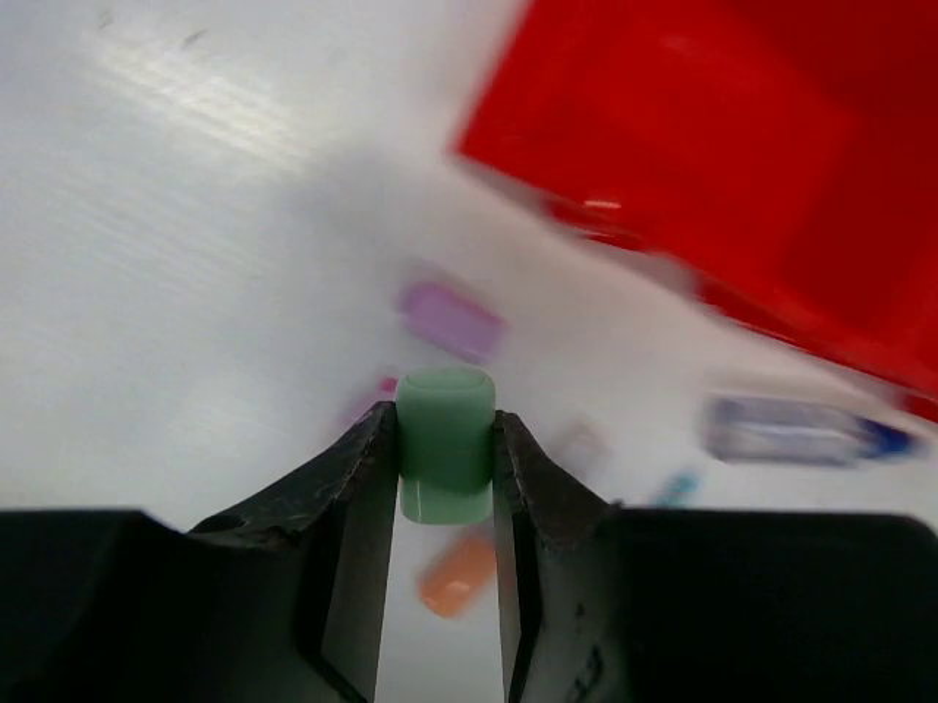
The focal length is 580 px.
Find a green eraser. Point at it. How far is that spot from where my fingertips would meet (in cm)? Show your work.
Where the fingertips would meet: pixel (445, 421), depth ≈ 14.9 cm
Green eraser: pixel (447, 466), depth ≈ 13.8 cm
Forward = object depth − fingertip depth = 13.8 − 14.9 = -1.1 cm
Right of the fingertips ≈ 0.1 cm
Down from the fingertips ≈ 1.0 cm
Straight-line distance = √(forward² + right² + down²) = √((-1.1)² + 0.1² + 1.0²) = 1.5 cm
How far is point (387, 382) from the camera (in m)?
0.255
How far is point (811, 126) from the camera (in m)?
0.267
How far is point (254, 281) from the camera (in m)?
0.231
